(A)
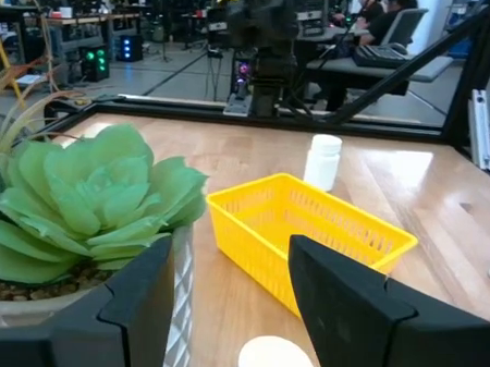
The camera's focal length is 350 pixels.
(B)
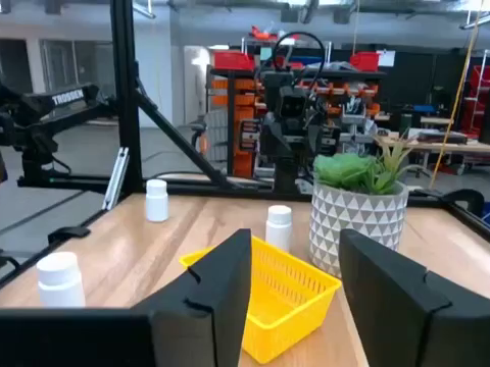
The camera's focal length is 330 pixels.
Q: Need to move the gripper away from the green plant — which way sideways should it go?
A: left
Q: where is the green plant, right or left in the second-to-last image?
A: left
